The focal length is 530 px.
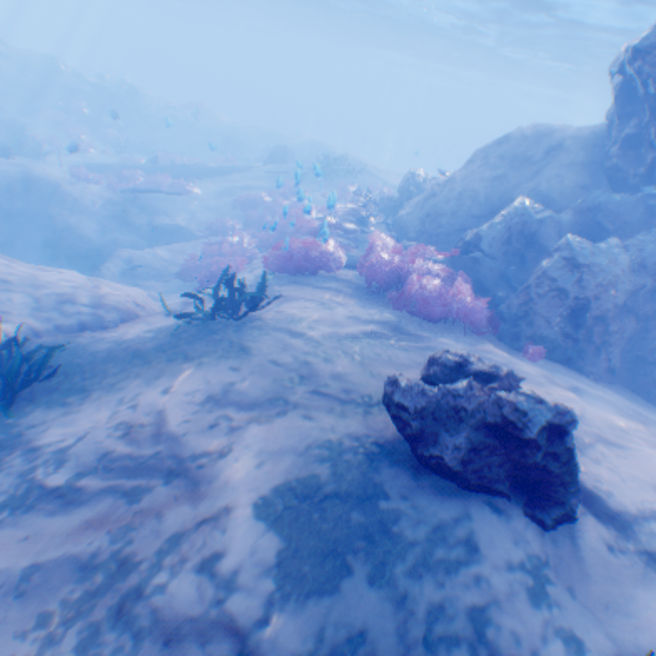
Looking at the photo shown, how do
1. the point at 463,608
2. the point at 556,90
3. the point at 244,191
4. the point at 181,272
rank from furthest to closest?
the point at 556,90 → the point at 244,191 → the point at 181,272 → the point at 463,608

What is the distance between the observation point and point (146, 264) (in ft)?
57.8

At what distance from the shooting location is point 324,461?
536 cm

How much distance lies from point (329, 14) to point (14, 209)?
106 feet

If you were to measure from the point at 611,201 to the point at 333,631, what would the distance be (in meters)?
10.6

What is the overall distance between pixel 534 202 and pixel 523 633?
9.35 metres

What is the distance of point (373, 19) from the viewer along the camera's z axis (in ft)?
129

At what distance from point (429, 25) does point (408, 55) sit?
62.7 ft

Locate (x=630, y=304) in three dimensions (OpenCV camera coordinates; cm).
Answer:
(613, -47, 1006)

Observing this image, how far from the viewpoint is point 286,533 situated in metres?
4.86

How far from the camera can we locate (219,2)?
170 feet

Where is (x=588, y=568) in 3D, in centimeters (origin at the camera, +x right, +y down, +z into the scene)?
(237, 215, 478)

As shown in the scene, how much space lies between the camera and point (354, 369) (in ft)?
22.7

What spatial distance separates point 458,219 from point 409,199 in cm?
386

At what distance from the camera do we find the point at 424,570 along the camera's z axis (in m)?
4.57

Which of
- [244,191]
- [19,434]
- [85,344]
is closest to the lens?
[19,434]

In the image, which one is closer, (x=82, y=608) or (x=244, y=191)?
(x=82, y=608)

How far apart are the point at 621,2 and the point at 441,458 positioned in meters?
24.8

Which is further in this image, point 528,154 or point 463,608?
point 528,154

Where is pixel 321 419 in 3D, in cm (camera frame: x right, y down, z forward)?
(-3, 95, 591)

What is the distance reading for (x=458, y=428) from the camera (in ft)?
16.9

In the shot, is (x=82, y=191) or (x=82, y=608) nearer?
(x=82, y=608)

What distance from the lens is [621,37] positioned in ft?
83.8
